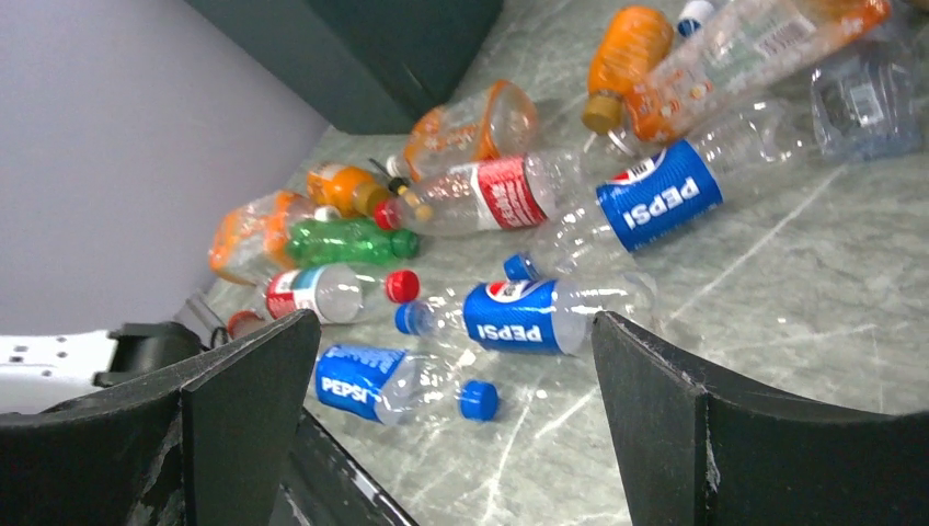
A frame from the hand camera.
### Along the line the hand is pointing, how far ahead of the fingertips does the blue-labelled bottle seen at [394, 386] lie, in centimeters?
9.5 cm

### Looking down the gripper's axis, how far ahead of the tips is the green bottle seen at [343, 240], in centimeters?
27.1 cm

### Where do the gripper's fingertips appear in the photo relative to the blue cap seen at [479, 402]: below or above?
Above

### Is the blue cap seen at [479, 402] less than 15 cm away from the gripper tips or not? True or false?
False

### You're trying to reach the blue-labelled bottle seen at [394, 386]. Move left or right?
Left

